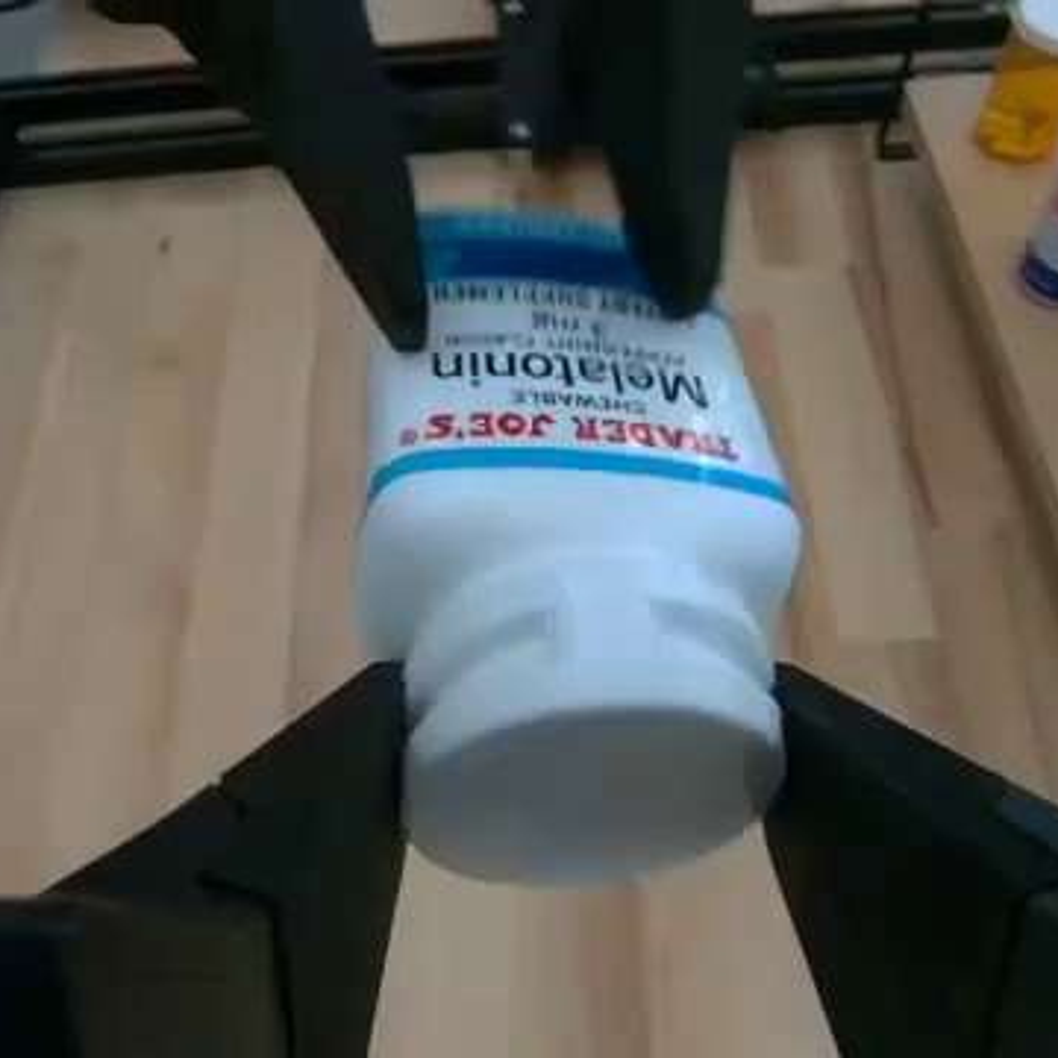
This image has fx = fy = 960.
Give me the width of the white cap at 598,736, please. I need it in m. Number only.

0.034

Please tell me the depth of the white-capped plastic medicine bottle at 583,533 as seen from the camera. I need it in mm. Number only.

93

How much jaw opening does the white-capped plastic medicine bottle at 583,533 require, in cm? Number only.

4.5

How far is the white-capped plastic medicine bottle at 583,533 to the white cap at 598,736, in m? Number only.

0.020

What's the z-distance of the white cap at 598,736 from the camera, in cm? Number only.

8.3

